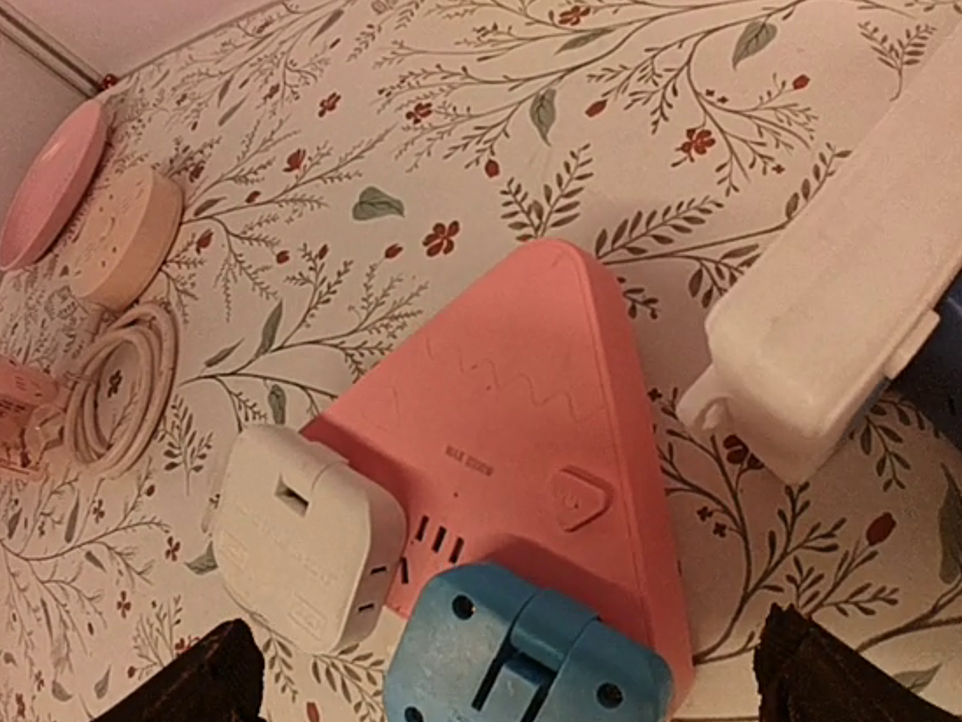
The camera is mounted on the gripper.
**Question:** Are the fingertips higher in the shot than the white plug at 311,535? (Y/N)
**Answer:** N.

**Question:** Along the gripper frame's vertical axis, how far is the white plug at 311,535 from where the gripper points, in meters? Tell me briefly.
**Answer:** You'd move 0.026m down.

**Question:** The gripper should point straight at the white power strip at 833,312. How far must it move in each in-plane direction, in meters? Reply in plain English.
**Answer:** Needs 0.055m to the right and 0.055m up to point at the white power strip at 833,312.

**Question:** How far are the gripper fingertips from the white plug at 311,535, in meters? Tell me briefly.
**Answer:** I estimate 0.084m.

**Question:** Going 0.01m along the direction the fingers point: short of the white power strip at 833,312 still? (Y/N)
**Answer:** Y.

